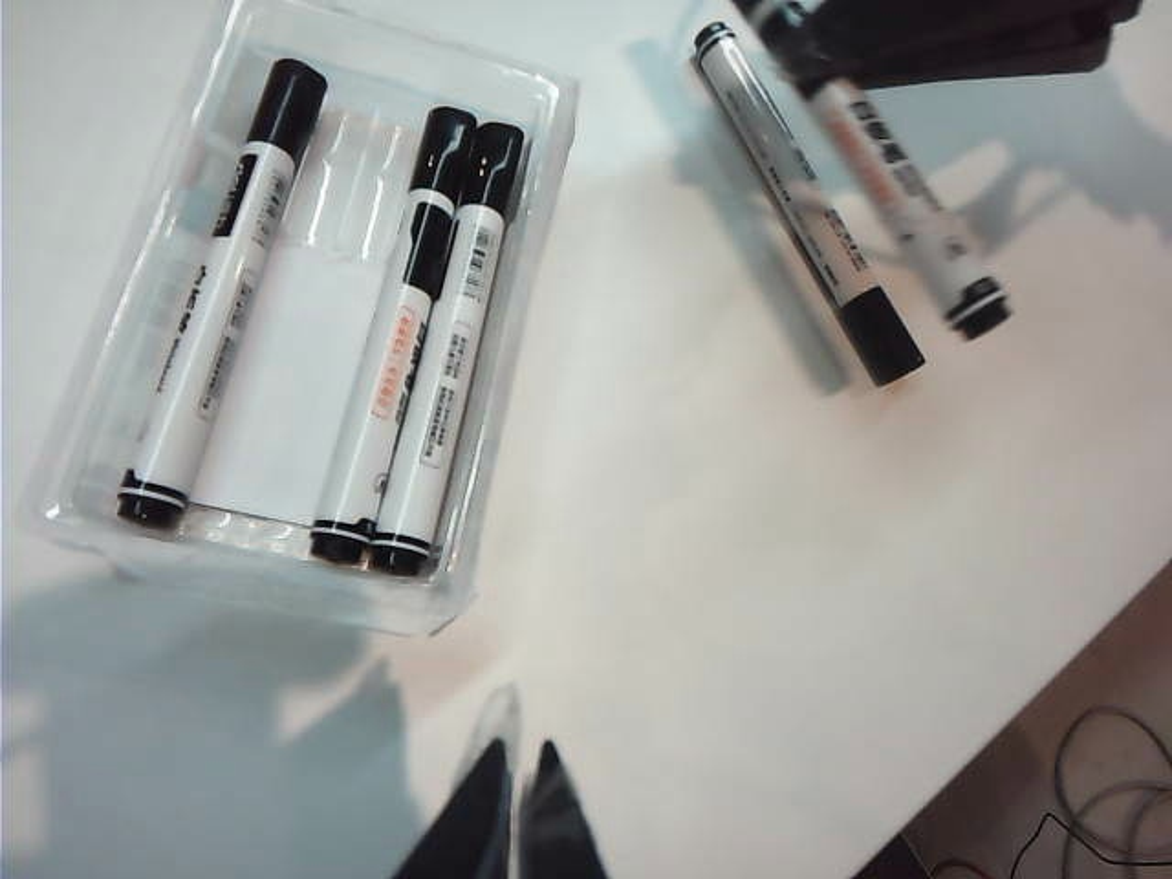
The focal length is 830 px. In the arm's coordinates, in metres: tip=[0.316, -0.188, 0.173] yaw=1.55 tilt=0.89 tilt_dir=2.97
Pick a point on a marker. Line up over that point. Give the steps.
Marker: at (189, 389)
Going straight down, the gripper lands at: (464, 767)
Gap right in the picture ~ -0.078 m
Gap up in the picture ~ 0.090 m
Picture right, in the arm's axes = (cos(yaw), sin(yaw)) = (cos(1.55), sin(1.55)) = (0.021, 1.000)
Picture up, in the arm's axes = (-sin(yaw), cos(yaw)) = (-1.000, 0.021)
Move = gap right * picture right + gap up * picture up = -0.078 * (0.021, 1.000) + 0.090 * (-1.000, 0.021) = (-0.092, -0.076) m
Goal = tip + move = (0.316, -0.188) + (-0.092, -0.076) = (0.224, -0.264) m
Distance to move = sqrt((-0.092)**2 + (-0.076)**2) = 0.119 m
Lined up before moving (within 0.02 m)? 0.119 >= 0.02, so no
